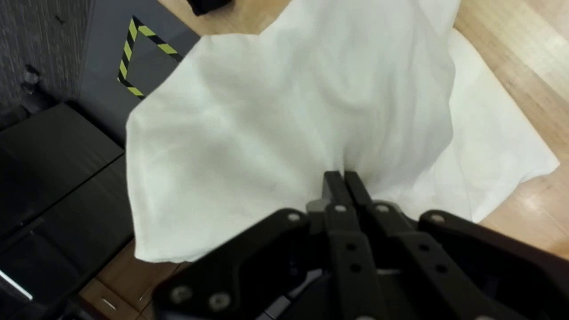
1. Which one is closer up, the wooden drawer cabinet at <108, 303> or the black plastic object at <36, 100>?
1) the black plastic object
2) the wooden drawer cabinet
2)
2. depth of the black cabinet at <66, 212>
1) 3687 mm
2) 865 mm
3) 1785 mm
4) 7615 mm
3)
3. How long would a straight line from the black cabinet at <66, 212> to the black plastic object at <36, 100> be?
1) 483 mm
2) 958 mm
2)
